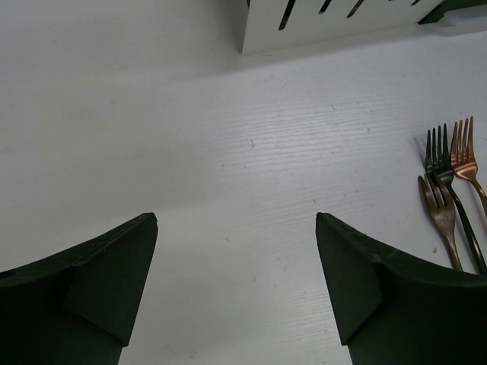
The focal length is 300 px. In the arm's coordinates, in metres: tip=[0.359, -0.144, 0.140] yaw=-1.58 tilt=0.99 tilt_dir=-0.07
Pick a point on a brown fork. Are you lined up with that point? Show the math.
Brown fork: pixel (464, 163)
Spot straight below the gripper: (227, 218)
Error right in the picture ≈ 0.237 m
Error up in the picture ≈ 0.051 m
Picture right, in the arm's axes = (cos(yaw), sin(yaw)) = (cos(-1.58), sin(-1.58)) = (-0.009, -1.000)
Picture up, in the arm's axes = (-sin(yaw), cos(yaw)) = (1.000, -0.009)
Move = error right × picture right + error up × picture up = 0.237 × (-0.009, -1.000) + 0.051 × (1.000, -0.009) = (0.049, -0.237) m
Target = tip + move = (0.359, -0.144) + (0.049, -0.237) = (0.408, -0.381) m
Length of the move = √(0.049² + (-0.237)²) = 0.242 m
Lined up (within 0.02 m)? 0.242 ≥ 0.02, so no
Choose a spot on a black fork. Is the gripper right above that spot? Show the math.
Black fork: pixel (437, 161)
Spot straight below the gripper: (227, 218)
Error right in the picture ≈ 0.207 m
Error up in the picture ≈ 0.053 m
Picture right, in the arm's axes = (cos(yaw), sin(yaw)) = (cos(-1.58), sin(-1.58)) = (-0.009, -1.000)
Picture up, in the arm's axes = (-sin(yaw), cos(yaw)) = (1.000, -0.009)
Move = error right × picture right + error up × picture up = 0.207 × (-0.009, -1.000) + 0.053 × (1.000, -0.009) = (0.051, -0.207) m
Target = tip + move = (0.359, -0.144) + (0.051, -0.207) = (0.410, -0.351) m
Length of the move = √(0.051² + (-0.207)²) = 0.213 m
Lined up (within 0.02 m)? 0.213 ≥ 0.02, so no
